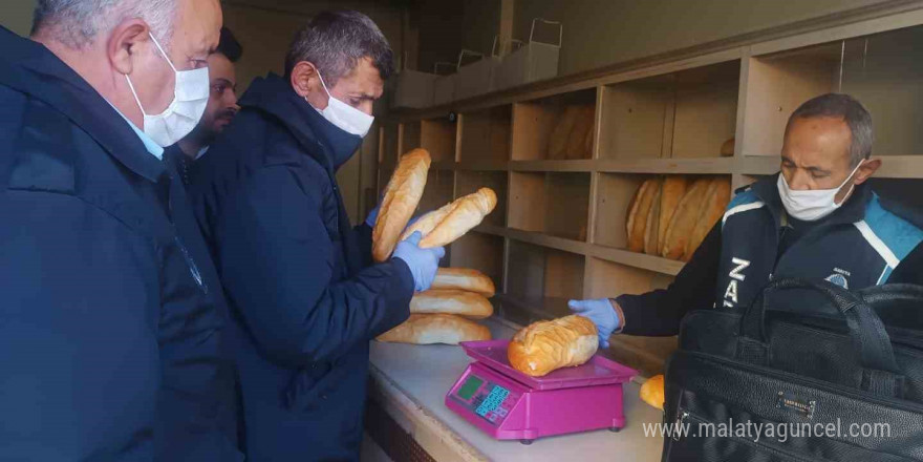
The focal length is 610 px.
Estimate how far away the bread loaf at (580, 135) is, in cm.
277.9
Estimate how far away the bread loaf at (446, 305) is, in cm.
221.9
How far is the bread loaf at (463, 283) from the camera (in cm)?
231.2
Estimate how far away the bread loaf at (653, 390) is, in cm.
146.5
